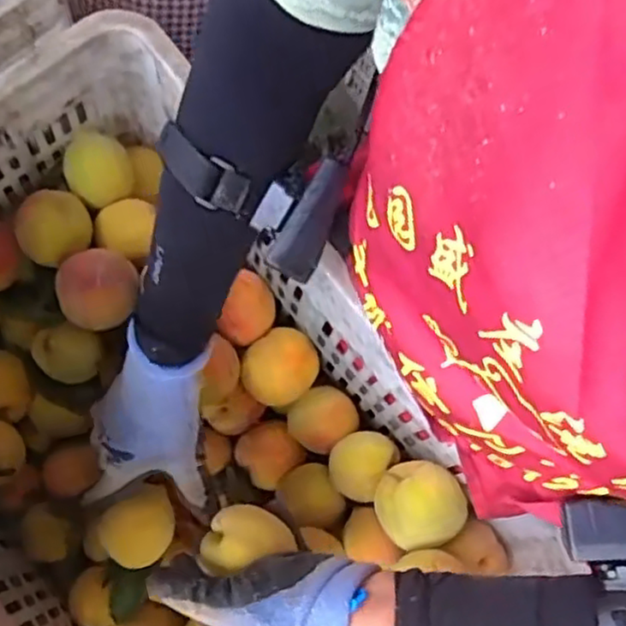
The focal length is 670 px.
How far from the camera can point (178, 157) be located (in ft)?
1.246

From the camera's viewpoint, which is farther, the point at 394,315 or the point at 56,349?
the point at 56,349

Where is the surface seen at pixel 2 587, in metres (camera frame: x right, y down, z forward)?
(-0.221, 0.196, 0.432)

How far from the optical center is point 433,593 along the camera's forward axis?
0.366 m

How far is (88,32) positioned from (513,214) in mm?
390

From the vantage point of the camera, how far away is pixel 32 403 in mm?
548

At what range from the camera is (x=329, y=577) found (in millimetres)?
384

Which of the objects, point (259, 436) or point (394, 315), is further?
point (259, 436)

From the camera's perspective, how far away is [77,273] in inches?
19.96

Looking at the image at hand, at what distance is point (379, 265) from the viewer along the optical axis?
0.330 m

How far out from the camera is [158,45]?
0.504 meters

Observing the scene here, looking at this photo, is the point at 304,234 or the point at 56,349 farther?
the point at 56,349

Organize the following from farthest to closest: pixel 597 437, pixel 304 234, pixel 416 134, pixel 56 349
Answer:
pixel 56 349 > pixel 304 234 > pixel 416 134 > pixel 597 437

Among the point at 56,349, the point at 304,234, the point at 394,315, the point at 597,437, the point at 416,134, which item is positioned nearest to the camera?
the point at 597,437

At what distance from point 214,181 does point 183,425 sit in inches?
6.43

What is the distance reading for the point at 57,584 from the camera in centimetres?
53.7

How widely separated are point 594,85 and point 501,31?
0.035m

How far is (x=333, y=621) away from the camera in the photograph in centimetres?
35.9

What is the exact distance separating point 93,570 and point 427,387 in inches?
14.79

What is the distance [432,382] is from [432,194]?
0.106 m

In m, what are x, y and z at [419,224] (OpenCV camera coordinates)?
(0.040, -0.033, 0.281)

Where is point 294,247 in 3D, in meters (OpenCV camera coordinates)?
(-0.013, -0.036, 0.398)

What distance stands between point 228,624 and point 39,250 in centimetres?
33.6
